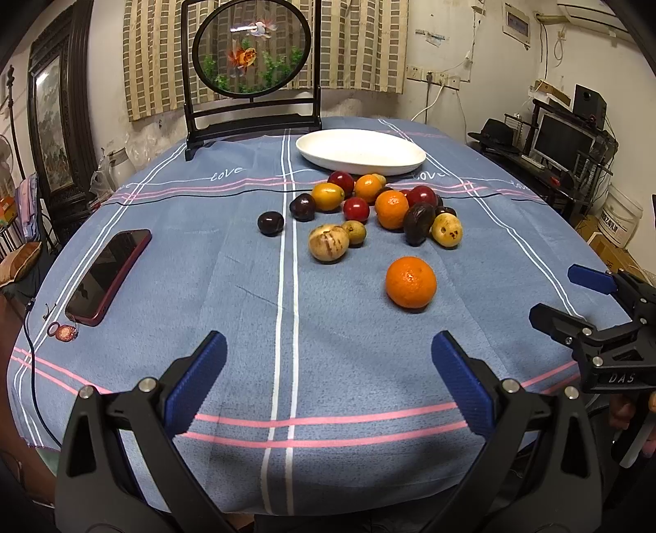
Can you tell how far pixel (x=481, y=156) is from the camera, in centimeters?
The depth is 57 cm.
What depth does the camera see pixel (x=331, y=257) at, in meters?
Somewhere near 0.24 m.
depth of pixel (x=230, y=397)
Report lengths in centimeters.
I'd estimate 14 cm.
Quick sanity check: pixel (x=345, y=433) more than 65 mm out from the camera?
yes
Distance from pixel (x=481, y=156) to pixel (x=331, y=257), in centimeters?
Roughly 61 cm in a straight line.
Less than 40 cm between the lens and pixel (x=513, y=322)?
yes
